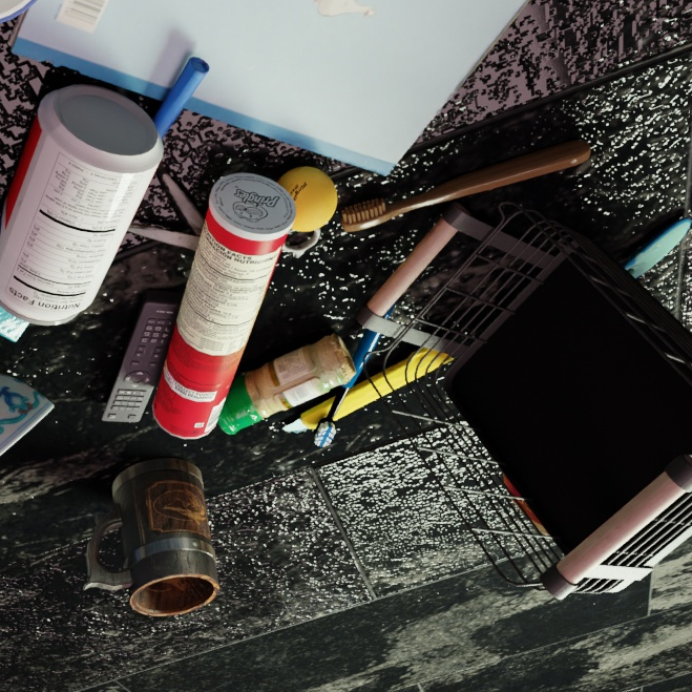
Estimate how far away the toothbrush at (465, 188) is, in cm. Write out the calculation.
Edge pixels: (341, 223), (589, 147)
Actual size across the view ≈ 17.0 cm
Size in the image = √((589 - 341)² + (223 - 147)²) = 259 px
Focal length ≈ 960 px
Depth = focal length × actual size / size in the image = 960 × 17.0 / 259 = 63.0 cm
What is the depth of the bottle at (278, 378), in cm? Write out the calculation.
Edge pixels: (219, 416), (352, 357)
Actual size across the view ≈ 11.1 cm
Size in the image = √((352 - 219)² + (416 - 357)²) = 145 px
Depth = focal length × actual size / size in the image = 960 × 11.1 / 145 = 73.5 cm
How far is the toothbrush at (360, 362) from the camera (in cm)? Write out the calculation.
Edge pixels: (373, 331), (317, 447)
Actual size across the view ≈ 10.1 cm
Size in the image = √((373 - 317)² + (447 - 331)²) = 129 px
Depth = focal length × actual size / size in the image = 960 × 10.1 / 129 = 75.2 cm
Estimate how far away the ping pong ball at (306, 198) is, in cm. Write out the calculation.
Edge pixels: (299, 166), (317, 230)
Actual size across the view ≈ 4.1 cm
Size in the image = √((317 - 299)² + (230 - 166)²) = 66 px
Depth = focal length × actual size / size in the image = 960 × 4.1 / 66 = 59.6 cm
